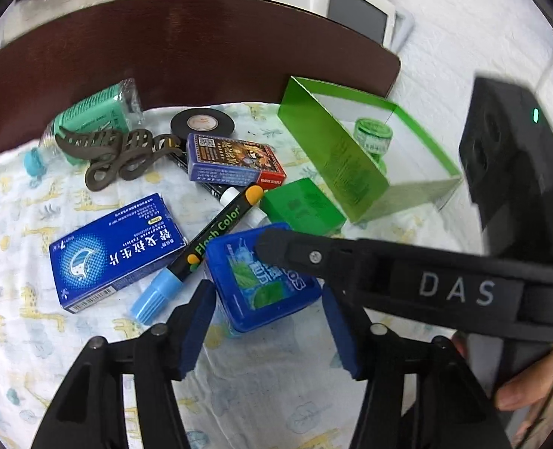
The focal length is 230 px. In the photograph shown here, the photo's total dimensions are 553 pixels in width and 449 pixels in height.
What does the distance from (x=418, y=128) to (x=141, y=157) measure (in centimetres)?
46.3

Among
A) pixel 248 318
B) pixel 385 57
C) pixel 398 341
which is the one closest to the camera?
pixel 398 341

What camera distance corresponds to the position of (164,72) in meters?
0.19

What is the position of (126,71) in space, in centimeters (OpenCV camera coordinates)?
(-15.9, -16.4, 16.4)

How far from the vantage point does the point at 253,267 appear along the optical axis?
114mm

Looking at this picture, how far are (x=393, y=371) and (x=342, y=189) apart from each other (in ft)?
0.68

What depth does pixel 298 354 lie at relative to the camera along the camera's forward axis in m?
0.14

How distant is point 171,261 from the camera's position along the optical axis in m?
0.15

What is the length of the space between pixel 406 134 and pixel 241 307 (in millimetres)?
465

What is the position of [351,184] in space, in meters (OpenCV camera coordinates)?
(0.077, -0.041, 0.224)

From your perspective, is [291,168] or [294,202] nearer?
[294,202]

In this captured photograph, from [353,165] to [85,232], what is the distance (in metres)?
0.24

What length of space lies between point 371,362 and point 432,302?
0.112 feet

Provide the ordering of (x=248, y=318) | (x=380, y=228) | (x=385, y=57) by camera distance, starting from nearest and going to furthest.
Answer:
(x=248, y=318) → (x=380, y=228) → (x=385, y=57)

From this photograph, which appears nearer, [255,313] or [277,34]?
[255,313]

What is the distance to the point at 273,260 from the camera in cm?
11.1

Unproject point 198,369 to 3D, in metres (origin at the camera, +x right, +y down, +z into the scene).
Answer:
(-0.050, 0.092, 0.119)

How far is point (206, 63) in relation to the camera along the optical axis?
0.21m

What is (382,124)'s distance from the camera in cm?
22.2

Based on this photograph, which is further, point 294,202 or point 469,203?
point 469,203

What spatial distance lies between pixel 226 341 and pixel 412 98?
50.6 centimetres

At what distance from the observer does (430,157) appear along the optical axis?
1.179 feet

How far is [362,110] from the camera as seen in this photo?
0.38 meters
